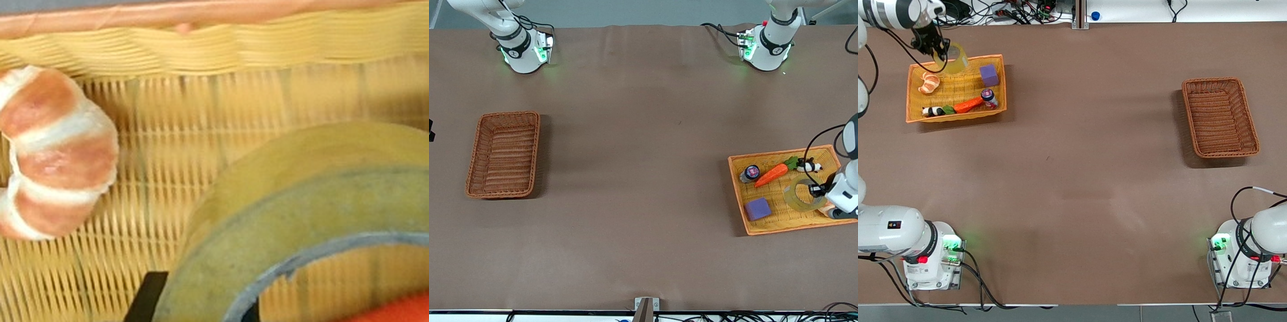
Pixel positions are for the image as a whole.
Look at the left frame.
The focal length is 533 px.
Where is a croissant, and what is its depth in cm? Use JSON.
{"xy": [47, 152], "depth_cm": 27.1}
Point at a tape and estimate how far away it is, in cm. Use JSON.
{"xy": [377, 199], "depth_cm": 11.5}
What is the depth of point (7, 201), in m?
0.29
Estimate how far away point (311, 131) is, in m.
0.15
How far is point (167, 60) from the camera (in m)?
0.29
